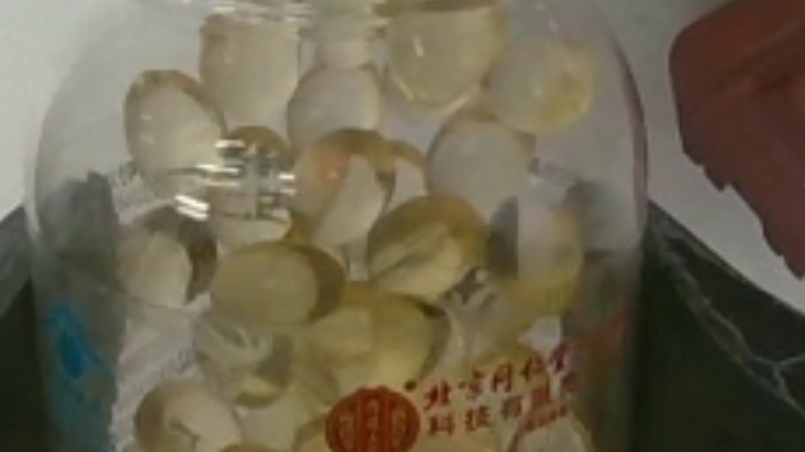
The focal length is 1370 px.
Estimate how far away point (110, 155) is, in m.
0.10
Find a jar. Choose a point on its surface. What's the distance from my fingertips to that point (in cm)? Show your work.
Where the fingertips would meet: pixel (347, 201), depth ≈ 14.9 cm
Jar: pixel (337, 173), depth ≈ 9.7 cm
Ahead = object depth - fingertip depth = 9.7 - 14.9 = -5.2 cm
Right of the fingertips ≈ 0.0 cm
Down from the fingertips ≈ -0.8 cm
Straight-line distance = sqrt(ahead^2 + right^2 + down^2) = sqrt((-5.2)^2 + 0.0^2 + (-0.8)^2) = 5.3 cm
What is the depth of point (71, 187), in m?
0.10
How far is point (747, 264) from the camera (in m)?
0.19
